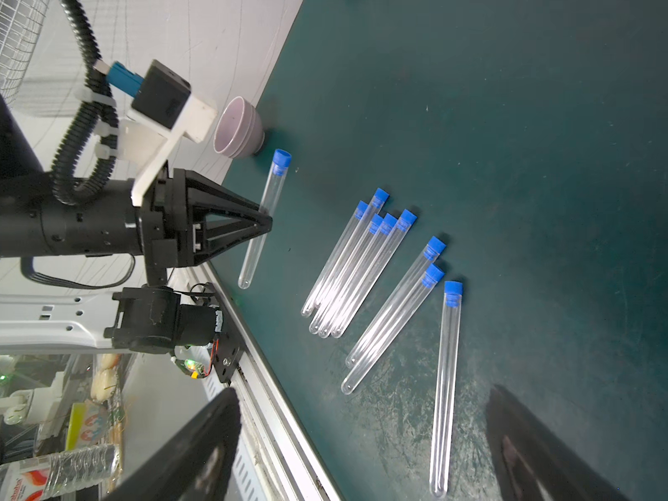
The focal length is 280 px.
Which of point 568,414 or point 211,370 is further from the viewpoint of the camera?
point 211,370

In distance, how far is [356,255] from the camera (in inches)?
13.39

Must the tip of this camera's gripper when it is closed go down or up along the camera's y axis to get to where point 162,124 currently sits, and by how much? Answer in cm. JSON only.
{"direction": "up", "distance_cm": 12.9}

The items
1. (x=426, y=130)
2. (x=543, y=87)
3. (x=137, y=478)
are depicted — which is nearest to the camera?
(x=137, y=478)

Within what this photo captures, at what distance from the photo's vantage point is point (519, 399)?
20.0 centimetres

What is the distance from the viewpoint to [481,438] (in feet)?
0.692

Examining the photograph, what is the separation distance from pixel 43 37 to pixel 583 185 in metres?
0.760

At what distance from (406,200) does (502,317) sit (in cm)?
15.0

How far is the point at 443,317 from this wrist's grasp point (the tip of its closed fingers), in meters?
0.179

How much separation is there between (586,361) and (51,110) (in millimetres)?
796

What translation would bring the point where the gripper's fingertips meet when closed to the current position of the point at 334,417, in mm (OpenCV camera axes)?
(-6, 119, 213)

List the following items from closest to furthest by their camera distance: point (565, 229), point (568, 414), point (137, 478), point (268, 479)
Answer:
point (137, 478)
point (568, 414)
point (565, 229)
point (268, 479)

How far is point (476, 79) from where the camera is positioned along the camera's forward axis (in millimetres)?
288

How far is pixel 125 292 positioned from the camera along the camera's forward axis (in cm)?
41.8

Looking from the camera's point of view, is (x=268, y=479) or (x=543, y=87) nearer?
(x=543, y=87)

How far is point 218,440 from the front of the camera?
3.63 inches

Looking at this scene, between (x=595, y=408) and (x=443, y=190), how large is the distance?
0.653ft

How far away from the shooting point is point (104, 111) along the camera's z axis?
193mm

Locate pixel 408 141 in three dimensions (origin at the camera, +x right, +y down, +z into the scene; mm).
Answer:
(91, -123, 331)

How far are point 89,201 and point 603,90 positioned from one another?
39.9cm

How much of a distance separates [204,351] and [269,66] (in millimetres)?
590

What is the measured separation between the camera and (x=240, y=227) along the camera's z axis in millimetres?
273

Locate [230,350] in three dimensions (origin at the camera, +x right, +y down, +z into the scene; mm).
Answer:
(-158, 146, 460)

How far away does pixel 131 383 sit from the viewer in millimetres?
737

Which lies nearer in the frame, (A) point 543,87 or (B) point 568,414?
(B) point 568,414

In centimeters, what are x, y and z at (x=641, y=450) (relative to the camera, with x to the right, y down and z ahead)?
(18.3, 11.1, 15.4)

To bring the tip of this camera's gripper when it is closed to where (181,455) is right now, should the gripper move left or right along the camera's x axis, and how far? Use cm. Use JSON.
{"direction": "left", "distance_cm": 4.8}
